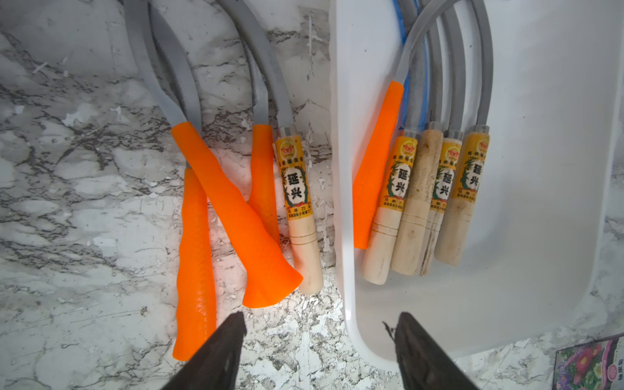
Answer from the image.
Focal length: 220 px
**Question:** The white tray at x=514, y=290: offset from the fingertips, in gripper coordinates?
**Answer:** right by 20.0 centimeters; down by 8.7 centimeters; forward by 9.3 centimeters

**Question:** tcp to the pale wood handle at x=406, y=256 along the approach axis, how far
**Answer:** 9.1 centimeters

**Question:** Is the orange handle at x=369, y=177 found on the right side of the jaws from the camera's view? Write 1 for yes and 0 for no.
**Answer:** 1

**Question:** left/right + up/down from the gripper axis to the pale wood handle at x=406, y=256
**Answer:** right by 8.3 centimeters; down by 4.4 centimeters

